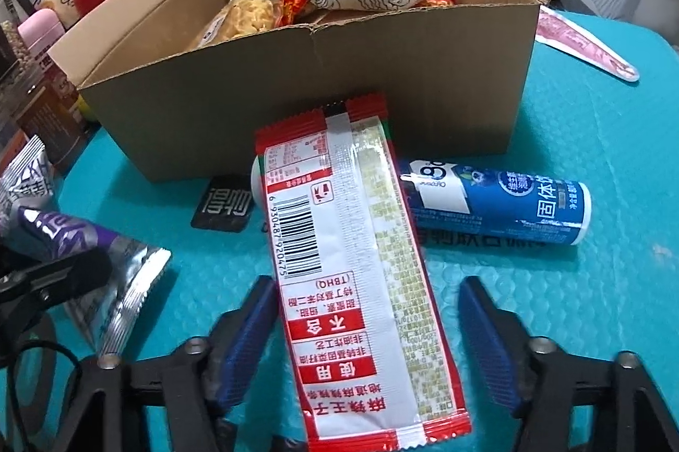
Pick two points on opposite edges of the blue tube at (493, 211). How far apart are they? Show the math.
Physical size ≈ 2.6 cm
Edge pixels: (491, 236), (499, 170)
Size in the image = √((499 - 491)² + (236 - 170)²) = 66 px
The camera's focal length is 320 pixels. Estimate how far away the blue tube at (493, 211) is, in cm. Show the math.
Distance from the camera = focal length · physical size / size in the image = 320 · 2.6 / 66 = 12.6 cm
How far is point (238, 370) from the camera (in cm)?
7.1
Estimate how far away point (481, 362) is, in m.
0.085
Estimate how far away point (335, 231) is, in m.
0.113
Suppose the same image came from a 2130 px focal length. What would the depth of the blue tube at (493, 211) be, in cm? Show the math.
Distance from the camera = focal length · physical size / size in the image = 2130 · 2.6 / 66 = 83.9 cm
